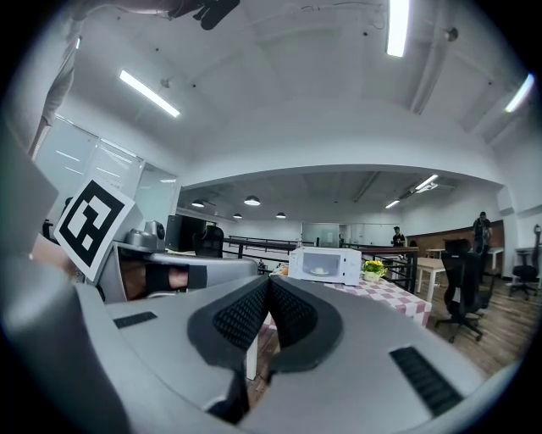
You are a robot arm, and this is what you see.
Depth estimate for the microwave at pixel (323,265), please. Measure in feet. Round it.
3 ft
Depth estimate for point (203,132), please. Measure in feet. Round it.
10 ft
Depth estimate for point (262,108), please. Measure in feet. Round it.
8 ft
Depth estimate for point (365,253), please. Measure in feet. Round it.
4 ft
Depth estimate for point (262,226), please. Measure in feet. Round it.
20 ft
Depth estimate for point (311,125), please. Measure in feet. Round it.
6 ft
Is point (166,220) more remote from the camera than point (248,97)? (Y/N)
Y
